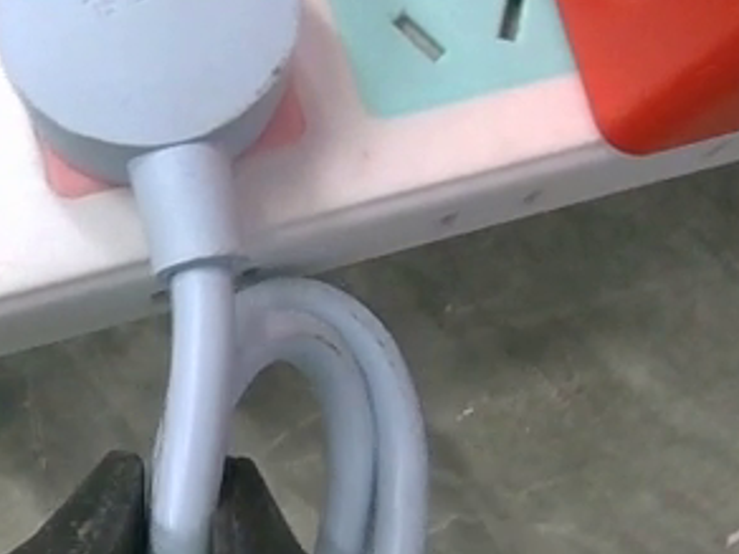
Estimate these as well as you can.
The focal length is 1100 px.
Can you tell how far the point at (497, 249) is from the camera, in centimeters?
Approximately 23.9 cm.

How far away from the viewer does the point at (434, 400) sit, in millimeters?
Approximately 234 mm.

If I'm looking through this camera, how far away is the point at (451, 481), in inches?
Approximately 9.0 in.

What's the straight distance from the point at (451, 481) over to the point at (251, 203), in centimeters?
Approximately 10.7 cm.

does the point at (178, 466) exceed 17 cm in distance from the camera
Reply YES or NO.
NO.

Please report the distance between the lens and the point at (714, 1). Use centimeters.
Approximately 12.3 cm.

